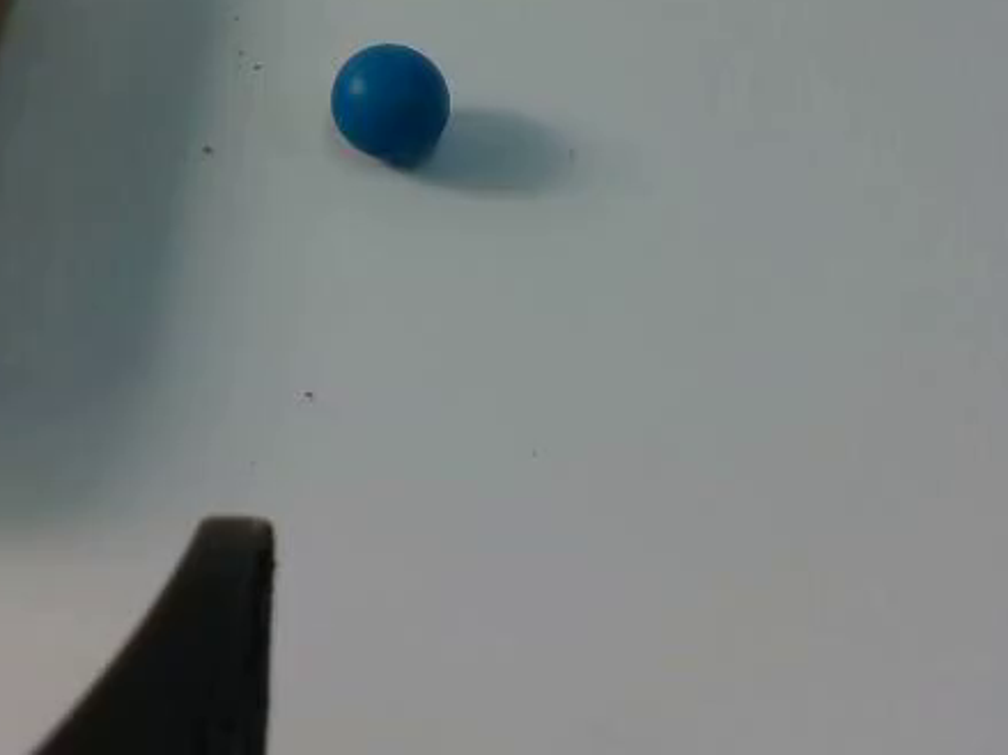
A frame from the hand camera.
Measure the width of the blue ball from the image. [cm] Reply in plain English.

The breadth of the blue ball is about 4.3 cm.

